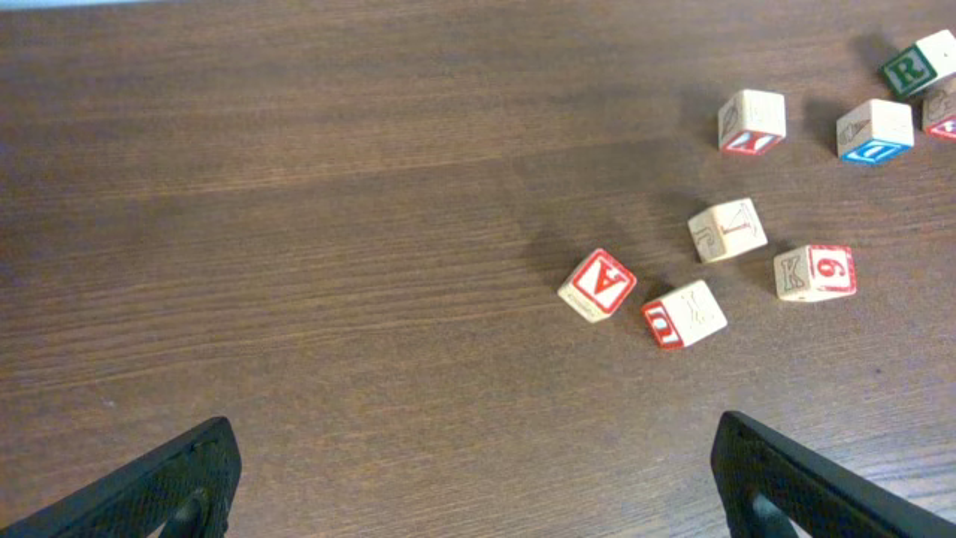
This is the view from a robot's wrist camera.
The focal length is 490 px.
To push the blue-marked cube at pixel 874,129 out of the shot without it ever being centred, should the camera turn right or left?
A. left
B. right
A.
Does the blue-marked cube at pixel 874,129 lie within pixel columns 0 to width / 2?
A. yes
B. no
B.
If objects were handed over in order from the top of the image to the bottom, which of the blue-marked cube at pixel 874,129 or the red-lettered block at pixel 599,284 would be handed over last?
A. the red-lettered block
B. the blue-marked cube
A.
